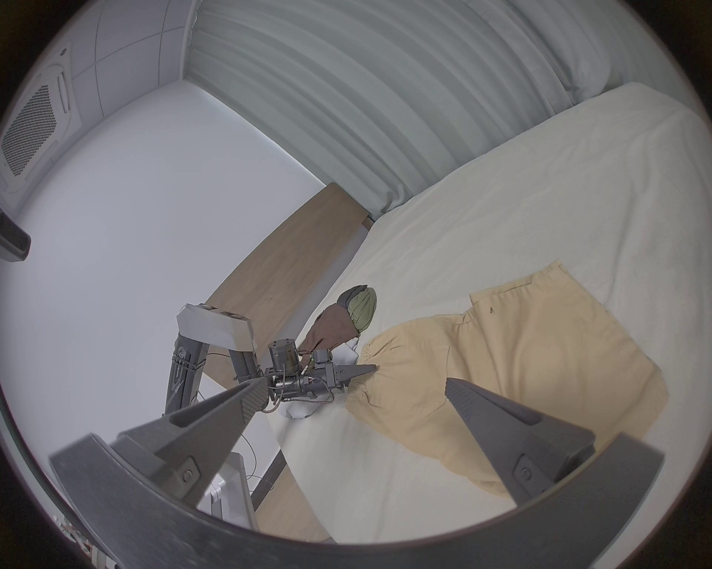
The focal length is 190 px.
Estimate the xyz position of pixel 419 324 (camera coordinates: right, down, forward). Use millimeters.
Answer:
(120, 74, 346)

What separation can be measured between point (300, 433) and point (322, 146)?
5.121ft

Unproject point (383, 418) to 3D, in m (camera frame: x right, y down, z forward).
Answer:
(0.042, 0.204, 0.258)

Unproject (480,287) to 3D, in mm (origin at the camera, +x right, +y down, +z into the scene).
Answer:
(238, 5, 328)

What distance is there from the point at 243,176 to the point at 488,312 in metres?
1.511

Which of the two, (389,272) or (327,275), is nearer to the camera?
(389,272)

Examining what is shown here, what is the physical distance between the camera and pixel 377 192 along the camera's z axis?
1298 mm

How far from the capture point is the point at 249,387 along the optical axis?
77 millimetres

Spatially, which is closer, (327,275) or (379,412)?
(379,412)

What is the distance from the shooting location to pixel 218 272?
92.4 centimetres

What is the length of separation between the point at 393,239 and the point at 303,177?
38.09 inches

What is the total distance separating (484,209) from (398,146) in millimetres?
842

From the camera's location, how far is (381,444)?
0.261m

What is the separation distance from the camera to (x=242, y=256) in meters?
1.009

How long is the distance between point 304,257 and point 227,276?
460mm

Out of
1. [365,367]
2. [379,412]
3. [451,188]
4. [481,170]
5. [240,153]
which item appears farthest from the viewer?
[240,153]

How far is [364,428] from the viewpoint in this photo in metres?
0.308

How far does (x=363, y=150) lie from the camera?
1123 mm

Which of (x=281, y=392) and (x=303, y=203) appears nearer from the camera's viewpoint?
(x=281, y=392)

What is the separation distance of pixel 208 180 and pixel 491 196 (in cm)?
152.3

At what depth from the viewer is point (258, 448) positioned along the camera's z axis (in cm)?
77.3

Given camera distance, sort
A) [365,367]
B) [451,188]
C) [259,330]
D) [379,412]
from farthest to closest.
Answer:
[259,330], [451,188], [365,367], [379,412]

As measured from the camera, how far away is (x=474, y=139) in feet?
2.513
